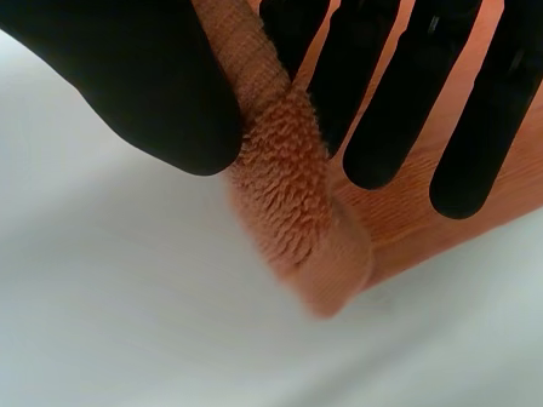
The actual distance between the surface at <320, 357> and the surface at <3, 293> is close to one hundred thirty-two millimetres.
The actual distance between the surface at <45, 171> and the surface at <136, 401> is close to one hundred millimetres.
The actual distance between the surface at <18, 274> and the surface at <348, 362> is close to one hundred forty-three millimetres.
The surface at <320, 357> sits two hundred twelve millimetres from the camera.
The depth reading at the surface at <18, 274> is one hundred ninety-five millimetres.
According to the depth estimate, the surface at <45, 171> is one hundred ninety-five millimetres from the camera.
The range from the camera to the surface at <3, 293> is one hundred ninety-five millimetres.
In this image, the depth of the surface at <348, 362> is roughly two hundred fourteen millimetres.
